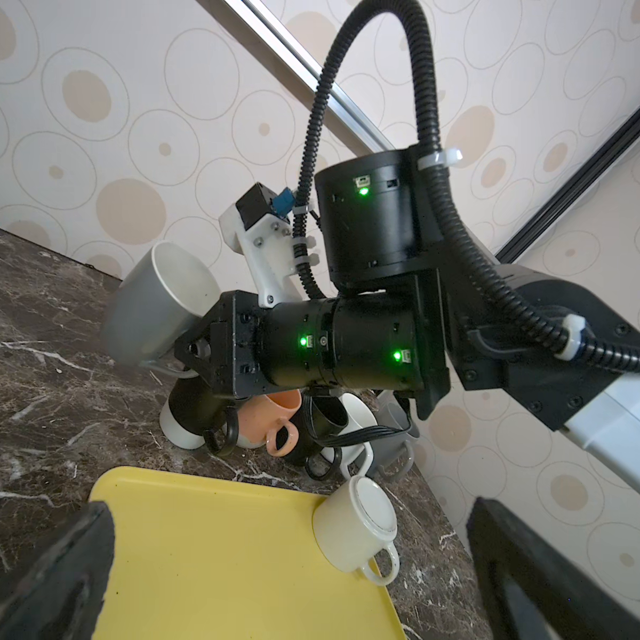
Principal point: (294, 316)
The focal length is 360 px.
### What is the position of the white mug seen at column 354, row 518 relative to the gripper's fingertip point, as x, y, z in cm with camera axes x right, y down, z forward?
(7.9, 17.5, 34.6)

